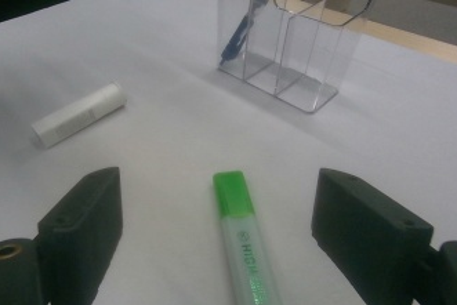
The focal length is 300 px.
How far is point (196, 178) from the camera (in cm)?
24.3
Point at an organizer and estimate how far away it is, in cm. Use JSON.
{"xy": [286, 39], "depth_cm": 26.0}
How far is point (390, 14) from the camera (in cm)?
192.5
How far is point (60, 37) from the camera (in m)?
0.415
